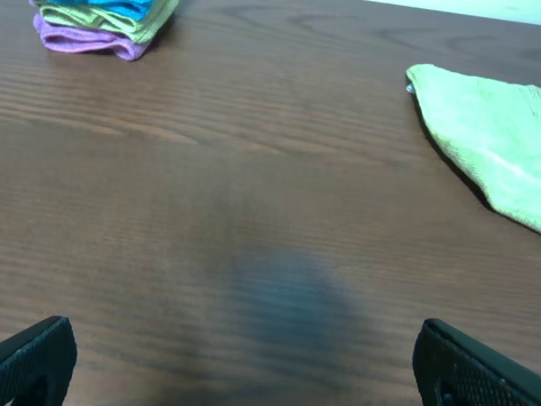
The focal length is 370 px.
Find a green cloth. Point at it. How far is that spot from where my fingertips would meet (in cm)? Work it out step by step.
Where the fingertips would meet: at (238, 338), depth ≈ 9.5 cm
Green cloth: at (77, 16), depth ≈ 34.1 cm
Ahead = object depth − fingertip depth = 34.1 − 9.5 = 24.6 cm
Right of the fingertips ≈ -15.2 cm
Down from the fingertips ≈ -21.0 cm
Distance = √(ahead² + right² + down²) = √(24.6² + (-15.2)² + (-21.0)²) = 35.7 cm
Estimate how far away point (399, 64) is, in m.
0.427
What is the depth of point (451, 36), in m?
0.493
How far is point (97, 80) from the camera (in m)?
0.346
